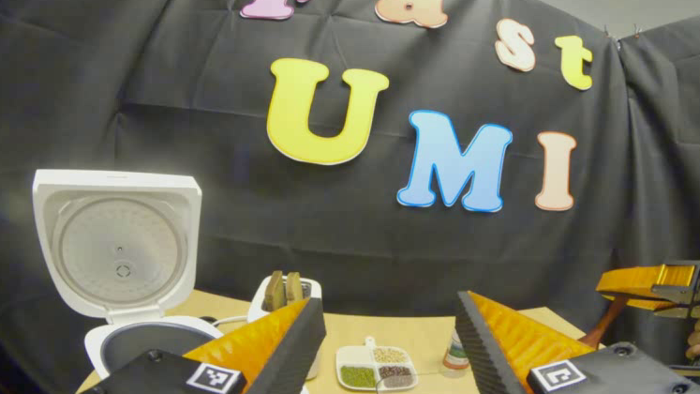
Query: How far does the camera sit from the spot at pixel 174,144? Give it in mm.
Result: Around 804 mm
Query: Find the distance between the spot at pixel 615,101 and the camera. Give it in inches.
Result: Around 32.2 in
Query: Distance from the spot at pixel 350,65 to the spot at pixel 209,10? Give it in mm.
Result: Around 575 mm
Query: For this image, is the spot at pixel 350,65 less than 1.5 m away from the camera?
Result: Yes
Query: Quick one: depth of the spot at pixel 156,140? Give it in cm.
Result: Around 79.0 cm
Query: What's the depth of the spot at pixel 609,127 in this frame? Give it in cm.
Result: Around 84.4 cm
